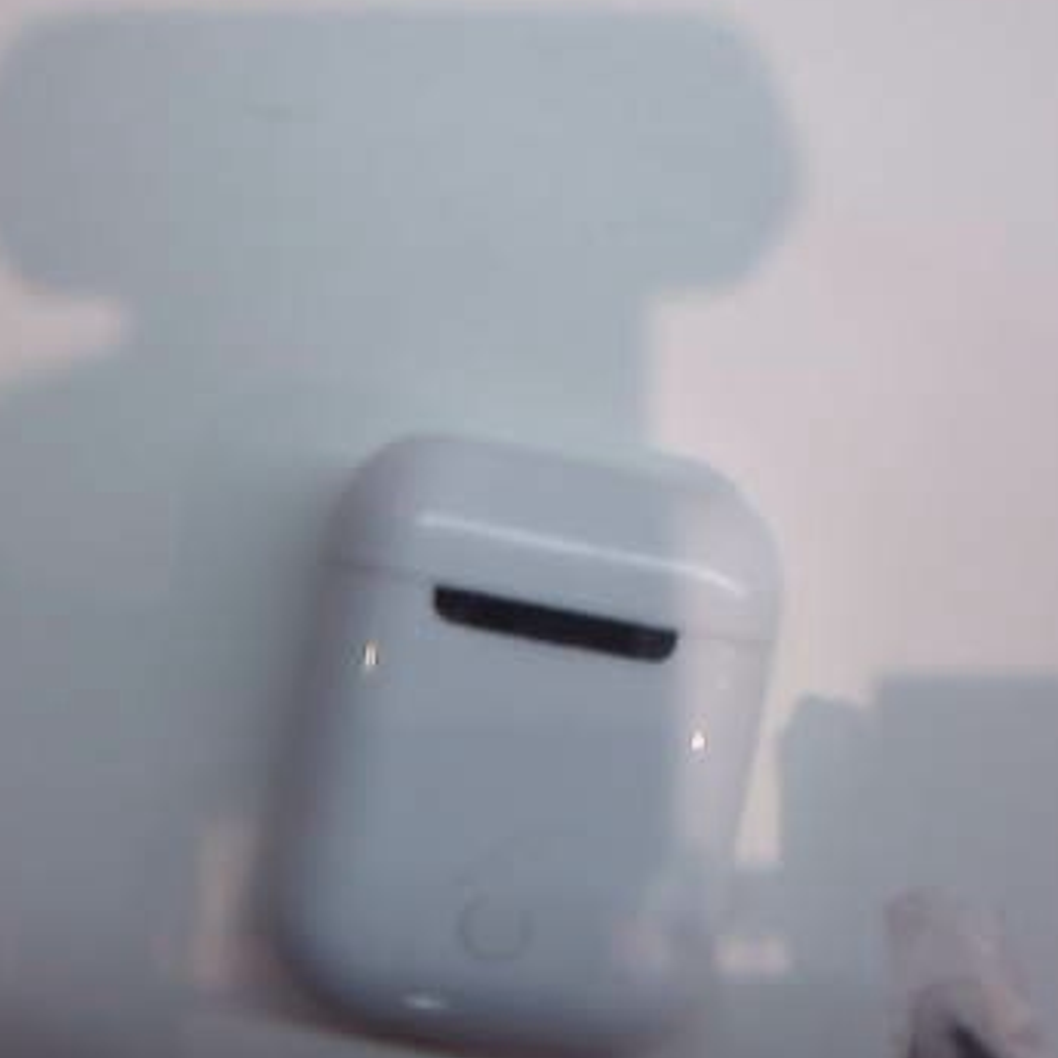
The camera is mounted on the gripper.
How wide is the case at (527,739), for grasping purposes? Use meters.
0.043 m.
